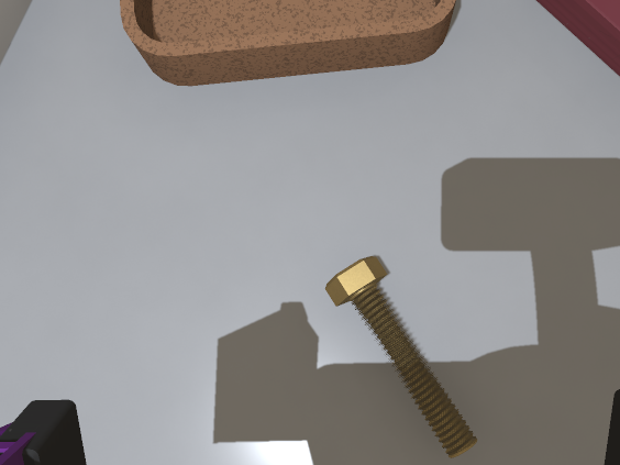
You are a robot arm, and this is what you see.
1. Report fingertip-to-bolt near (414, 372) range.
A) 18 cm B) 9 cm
A)
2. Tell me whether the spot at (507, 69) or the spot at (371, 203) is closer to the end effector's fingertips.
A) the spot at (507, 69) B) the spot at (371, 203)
B)
